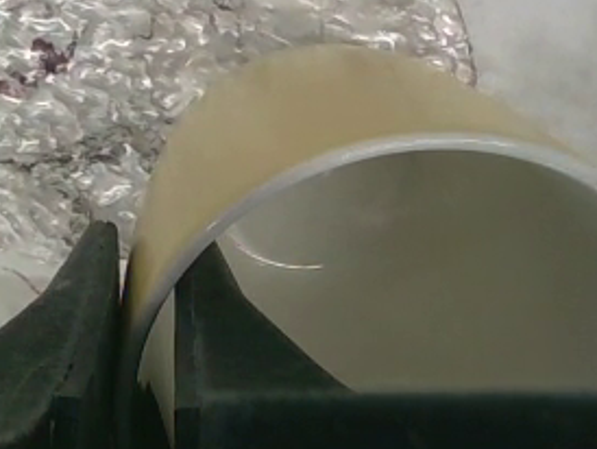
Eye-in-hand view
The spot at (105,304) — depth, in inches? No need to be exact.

4 in.

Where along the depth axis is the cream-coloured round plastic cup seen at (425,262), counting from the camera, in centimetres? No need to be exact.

19 cm.

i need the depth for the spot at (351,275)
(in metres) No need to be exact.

0.20 m.

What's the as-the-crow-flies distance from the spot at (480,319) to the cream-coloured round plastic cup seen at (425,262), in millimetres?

19 mm.

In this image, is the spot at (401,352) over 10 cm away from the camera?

Yes.

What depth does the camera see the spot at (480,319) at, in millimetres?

174 mm.

